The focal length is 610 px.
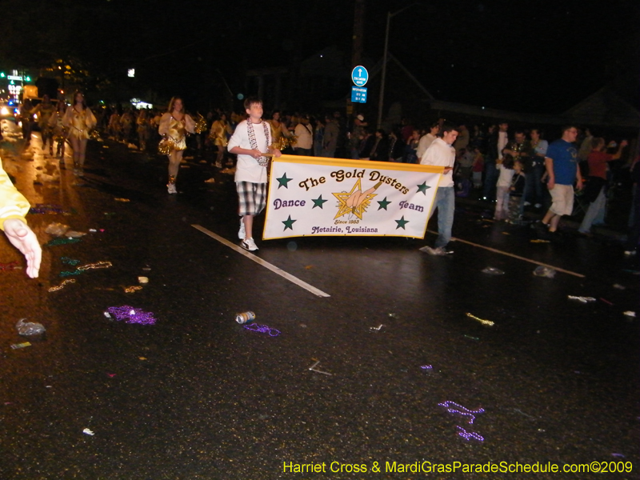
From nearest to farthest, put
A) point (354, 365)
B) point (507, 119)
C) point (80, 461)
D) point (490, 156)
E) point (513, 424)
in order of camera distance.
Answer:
point (80, 461)
point (513, 424)
point (354, 365)
point (490, 156)
point (507, 119)

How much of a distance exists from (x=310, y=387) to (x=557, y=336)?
8.66 feet

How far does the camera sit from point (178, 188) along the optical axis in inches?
539

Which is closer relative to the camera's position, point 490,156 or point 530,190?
point 530,190

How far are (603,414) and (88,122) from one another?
45.6 feet

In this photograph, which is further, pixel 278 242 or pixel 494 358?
pixel 278 242

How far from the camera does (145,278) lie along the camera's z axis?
637cm

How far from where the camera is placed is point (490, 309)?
6.22 meters

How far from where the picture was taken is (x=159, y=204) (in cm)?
1124

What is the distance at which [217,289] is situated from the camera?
20.5 feet

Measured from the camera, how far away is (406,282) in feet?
23.0

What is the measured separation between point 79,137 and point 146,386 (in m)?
12.7

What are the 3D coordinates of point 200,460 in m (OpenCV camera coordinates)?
(-0.64, 1.18, 3.26)

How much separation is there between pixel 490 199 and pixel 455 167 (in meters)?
1.75

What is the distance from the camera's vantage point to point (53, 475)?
121 inches

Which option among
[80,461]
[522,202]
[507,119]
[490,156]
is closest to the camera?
[80,461]

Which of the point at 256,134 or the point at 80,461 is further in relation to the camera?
the point at 256,134

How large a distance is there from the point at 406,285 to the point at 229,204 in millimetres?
5752

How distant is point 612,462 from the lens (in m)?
3.51

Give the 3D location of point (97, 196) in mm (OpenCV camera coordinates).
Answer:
(-4202, -822, 11531)

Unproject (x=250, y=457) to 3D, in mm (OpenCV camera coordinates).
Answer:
(-380, 1178, 3316)

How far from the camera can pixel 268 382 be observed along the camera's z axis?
13.8ft

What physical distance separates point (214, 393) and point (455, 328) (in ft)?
8.14
